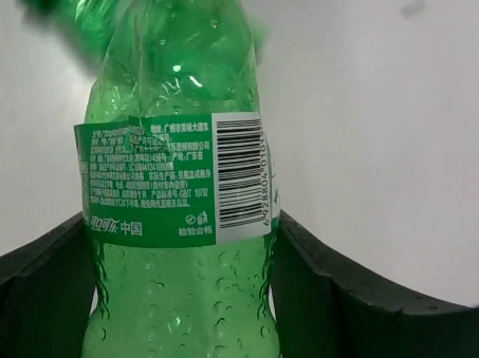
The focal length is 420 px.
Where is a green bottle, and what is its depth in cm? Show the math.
Location: (182, 346)
Endpoints: (80, 170), (269, 166)
Size in the image = √((269 - 80)² + (170 - 166)²) = 189 px
True size ≈ 5.2 cm
Distance from the camera = focal length · true size / size in the image = 420 · 5.2 / 189 = 11.6 cm
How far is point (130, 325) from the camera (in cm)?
10.9
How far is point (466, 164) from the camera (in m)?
0.375
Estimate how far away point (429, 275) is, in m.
0.360
